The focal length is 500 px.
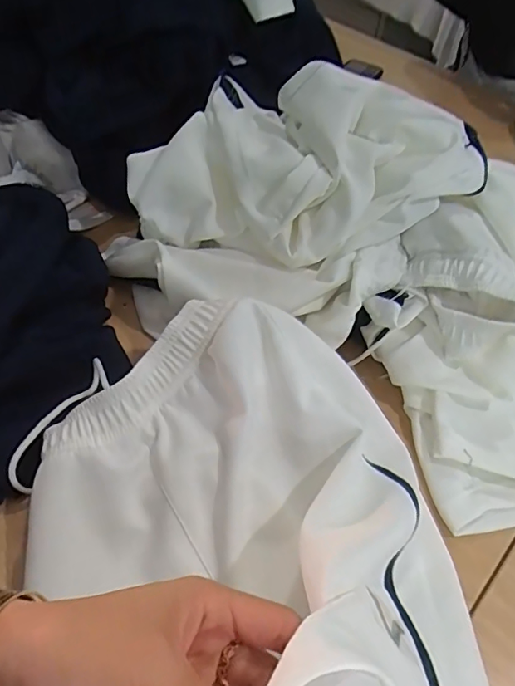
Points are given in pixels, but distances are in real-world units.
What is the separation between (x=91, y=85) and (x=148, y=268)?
0.233 meters

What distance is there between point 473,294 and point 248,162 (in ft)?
0.816

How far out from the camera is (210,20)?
563mm

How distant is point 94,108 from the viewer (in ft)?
1.978

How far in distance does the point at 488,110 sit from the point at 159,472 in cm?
91.6

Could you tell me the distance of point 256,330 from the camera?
423mm

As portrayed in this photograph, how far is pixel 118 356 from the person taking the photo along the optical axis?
51.4cm

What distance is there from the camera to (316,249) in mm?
477

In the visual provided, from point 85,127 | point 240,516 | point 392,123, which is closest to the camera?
point 240,516

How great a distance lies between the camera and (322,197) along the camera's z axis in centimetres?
47.5

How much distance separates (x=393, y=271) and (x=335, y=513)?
0.253m

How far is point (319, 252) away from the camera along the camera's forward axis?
480 mm

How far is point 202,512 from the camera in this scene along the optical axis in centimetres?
38.1

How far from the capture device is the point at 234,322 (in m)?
0.420

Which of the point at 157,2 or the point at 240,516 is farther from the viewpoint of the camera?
the point at 157,2

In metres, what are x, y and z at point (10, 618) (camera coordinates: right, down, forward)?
(-0.103, 0.115, 0.209)

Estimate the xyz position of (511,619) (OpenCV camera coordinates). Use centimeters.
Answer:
(19.8, 21.6, 39.1)

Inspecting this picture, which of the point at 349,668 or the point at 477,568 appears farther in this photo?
the point at 477,568

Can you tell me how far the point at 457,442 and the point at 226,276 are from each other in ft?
0.860

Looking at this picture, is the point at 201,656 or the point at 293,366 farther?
the point at 293,366

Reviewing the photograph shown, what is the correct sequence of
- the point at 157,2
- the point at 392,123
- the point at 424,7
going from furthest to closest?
the point at 424,7 → the point at 157,2 → the point at 392,123

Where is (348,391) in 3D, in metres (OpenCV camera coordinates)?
(0.079, 0.042, 0.436)

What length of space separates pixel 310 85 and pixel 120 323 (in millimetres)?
313
